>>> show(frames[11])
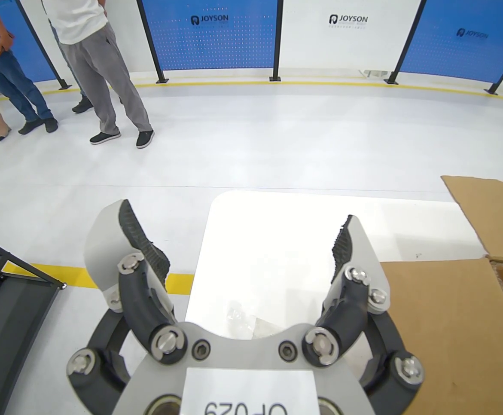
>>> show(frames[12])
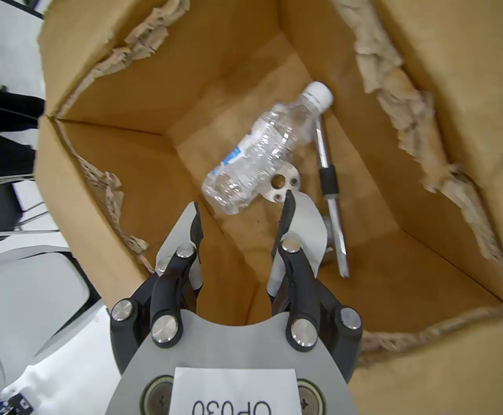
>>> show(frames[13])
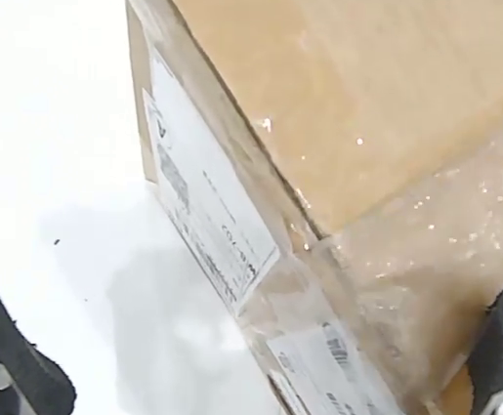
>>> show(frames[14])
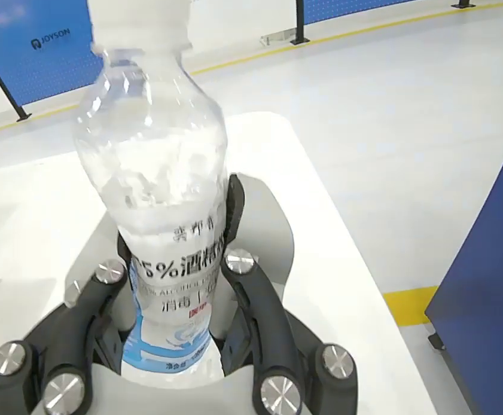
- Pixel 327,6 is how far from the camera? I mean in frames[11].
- 6.5 feet.
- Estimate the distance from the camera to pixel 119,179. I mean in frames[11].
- 4.6 feet.
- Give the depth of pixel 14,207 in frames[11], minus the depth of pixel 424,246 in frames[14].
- 0.9 feet.
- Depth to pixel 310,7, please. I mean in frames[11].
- 6.5 feet.
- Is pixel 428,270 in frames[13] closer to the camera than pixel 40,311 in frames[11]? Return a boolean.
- True
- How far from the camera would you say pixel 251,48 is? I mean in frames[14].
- 8.9 feet.
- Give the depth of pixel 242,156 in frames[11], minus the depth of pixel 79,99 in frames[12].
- 4.6 feet.
